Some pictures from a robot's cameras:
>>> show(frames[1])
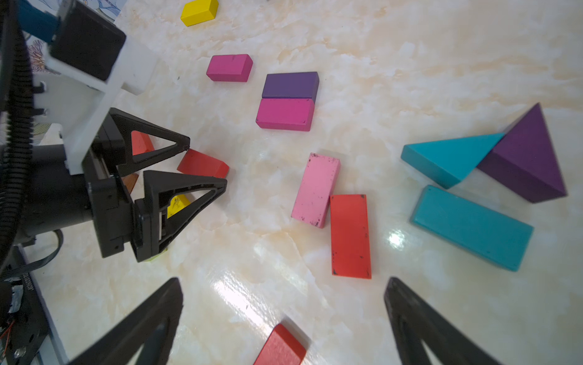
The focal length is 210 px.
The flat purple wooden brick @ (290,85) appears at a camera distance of 0.224 m.
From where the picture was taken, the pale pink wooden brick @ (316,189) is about 0.191 m away.
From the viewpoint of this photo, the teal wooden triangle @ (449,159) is 0.149 m away.
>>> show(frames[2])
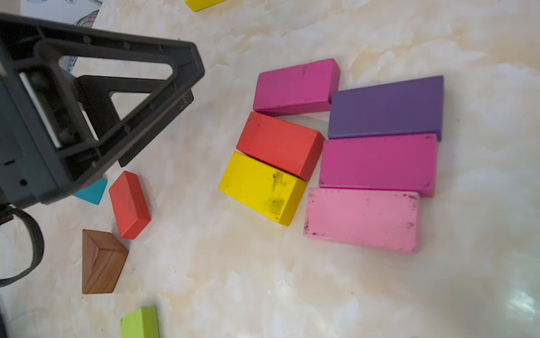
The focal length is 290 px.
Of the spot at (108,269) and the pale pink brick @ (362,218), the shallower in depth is the pale pink brick @ (362,218).
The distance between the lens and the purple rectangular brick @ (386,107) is 0.170 m.
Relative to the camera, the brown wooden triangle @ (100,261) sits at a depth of 0.258 m.
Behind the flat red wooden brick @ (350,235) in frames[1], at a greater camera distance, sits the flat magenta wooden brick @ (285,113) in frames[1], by 0.046 m.
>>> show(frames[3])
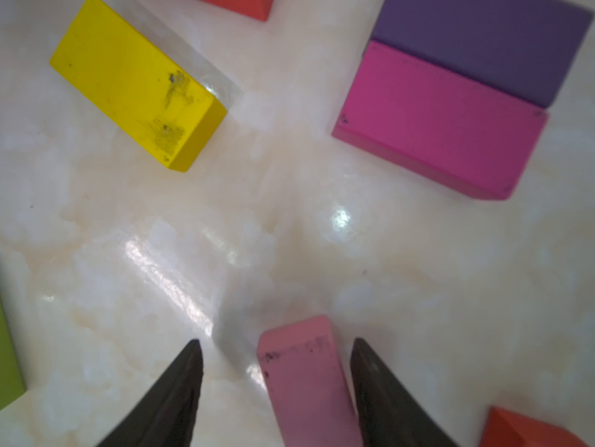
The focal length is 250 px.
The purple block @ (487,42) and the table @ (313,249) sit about 0.085 m from each other.
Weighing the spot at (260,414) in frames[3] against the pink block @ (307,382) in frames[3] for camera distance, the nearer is the pink block @ (307,382) in frames[3].
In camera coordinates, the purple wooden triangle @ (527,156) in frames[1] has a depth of 0.137 m.
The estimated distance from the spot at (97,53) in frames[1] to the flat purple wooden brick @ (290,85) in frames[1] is 0.162 m.
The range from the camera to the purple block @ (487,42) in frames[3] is 0.083 m.
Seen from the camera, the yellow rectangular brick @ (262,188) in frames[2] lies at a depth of 0.200 m.
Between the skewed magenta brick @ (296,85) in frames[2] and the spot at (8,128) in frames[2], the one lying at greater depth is the skewed magenta brick @ (296,85) in frames[2].
